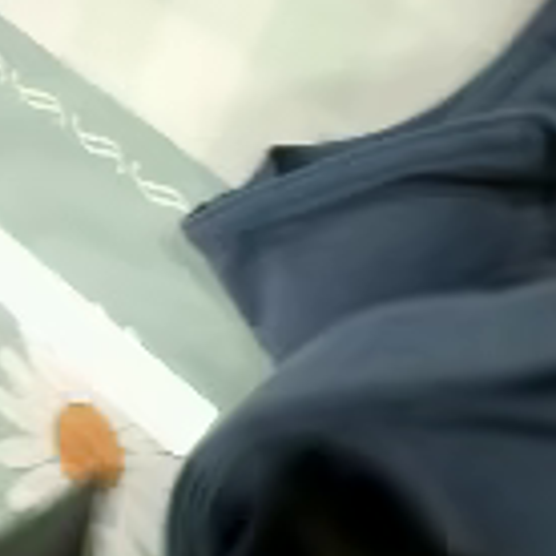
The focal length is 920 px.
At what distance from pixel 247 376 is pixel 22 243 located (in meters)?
0.123

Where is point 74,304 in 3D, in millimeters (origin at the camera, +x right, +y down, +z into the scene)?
(-83, 11, 374)

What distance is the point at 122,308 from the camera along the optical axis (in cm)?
35.9

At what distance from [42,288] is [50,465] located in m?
0.079

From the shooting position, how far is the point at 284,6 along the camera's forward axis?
0.298 metres

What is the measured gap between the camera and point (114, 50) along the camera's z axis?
338mm

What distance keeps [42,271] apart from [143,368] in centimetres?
6.5

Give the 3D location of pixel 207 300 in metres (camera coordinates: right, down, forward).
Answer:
(-0.026, 0.008, 0.335)

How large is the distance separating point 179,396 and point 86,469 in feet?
0.216

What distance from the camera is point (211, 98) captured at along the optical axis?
318mm

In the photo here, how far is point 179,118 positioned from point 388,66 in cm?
8.2

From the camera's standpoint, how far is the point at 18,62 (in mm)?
371

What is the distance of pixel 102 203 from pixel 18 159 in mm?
51

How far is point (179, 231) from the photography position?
337 mm

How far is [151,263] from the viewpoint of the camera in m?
0.348

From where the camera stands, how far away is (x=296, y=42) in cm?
29.7

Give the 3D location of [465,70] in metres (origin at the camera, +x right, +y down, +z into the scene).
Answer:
(0.053, -0.059, 0.270)

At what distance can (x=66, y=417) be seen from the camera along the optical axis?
38.6 cm
